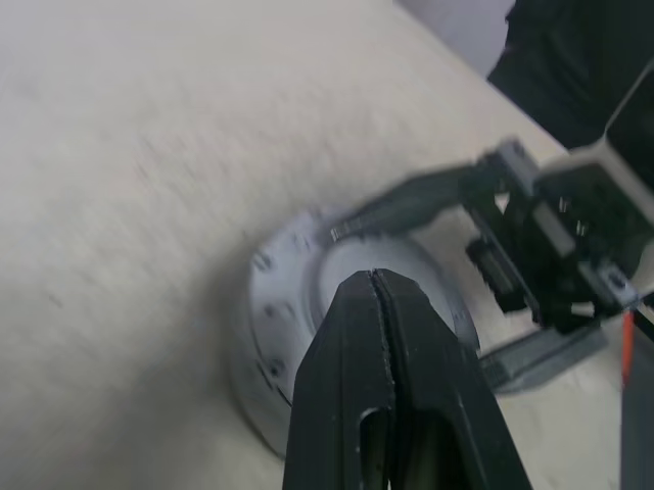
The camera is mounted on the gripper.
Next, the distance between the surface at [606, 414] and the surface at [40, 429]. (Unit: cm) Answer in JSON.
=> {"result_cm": 29}
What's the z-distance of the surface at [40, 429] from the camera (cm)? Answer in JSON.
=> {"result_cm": 10}
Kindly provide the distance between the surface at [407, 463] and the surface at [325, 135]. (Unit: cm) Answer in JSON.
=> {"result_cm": 22}
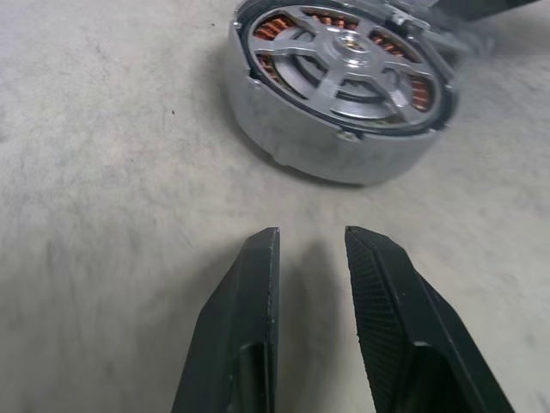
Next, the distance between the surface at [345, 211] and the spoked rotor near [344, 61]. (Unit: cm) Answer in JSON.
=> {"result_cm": 5}
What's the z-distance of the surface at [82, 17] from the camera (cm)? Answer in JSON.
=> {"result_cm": 15}
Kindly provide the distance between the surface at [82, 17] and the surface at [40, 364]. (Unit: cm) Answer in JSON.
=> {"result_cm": 14}
